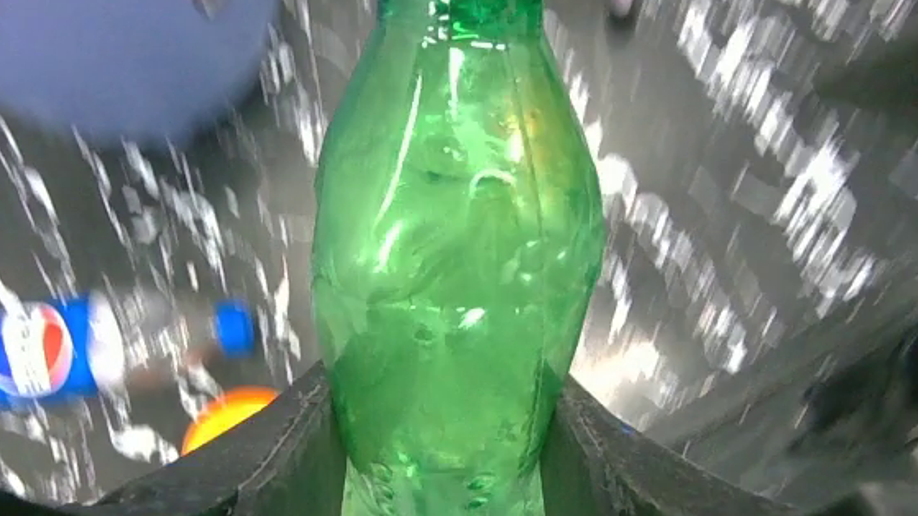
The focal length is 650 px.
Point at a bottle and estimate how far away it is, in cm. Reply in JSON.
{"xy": [459, 247], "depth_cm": 9.0}
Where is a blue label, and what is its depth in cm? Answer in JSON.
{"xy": [28, 354], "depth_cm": 38.8}
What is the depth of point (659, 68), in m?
0.49
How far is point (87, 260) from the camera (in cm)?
44.7
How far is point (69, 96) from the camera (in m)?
0.32
